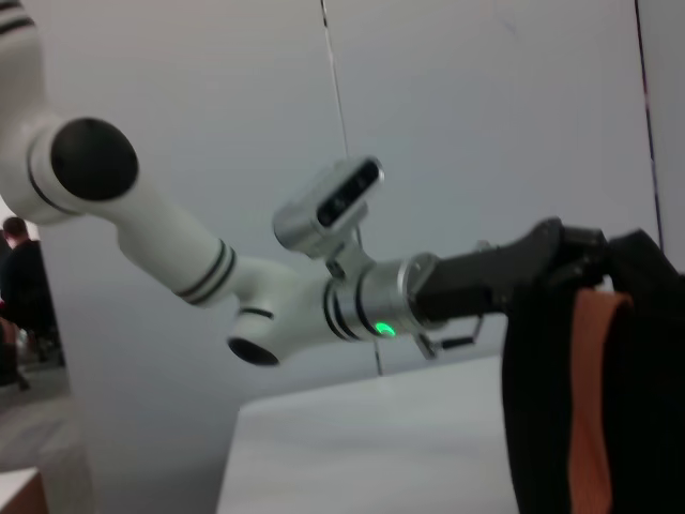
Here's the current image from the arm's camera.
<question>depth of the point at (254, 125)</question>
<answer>~80.3 cm</answer>
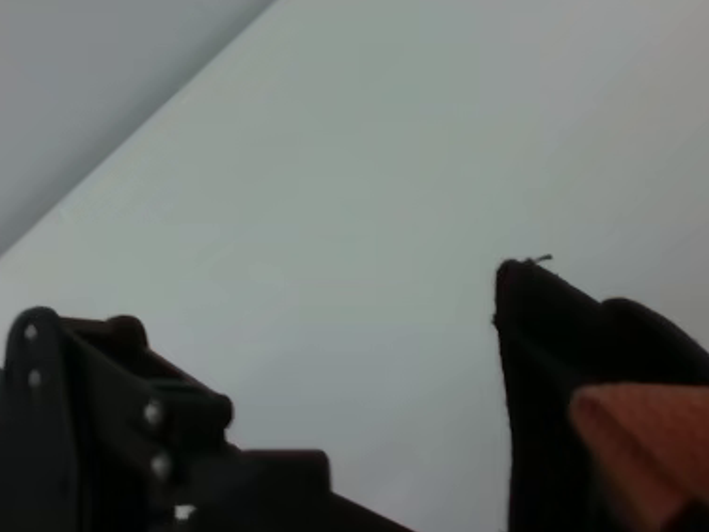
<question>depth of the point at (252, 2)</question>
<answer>~74.9 cm</answer>
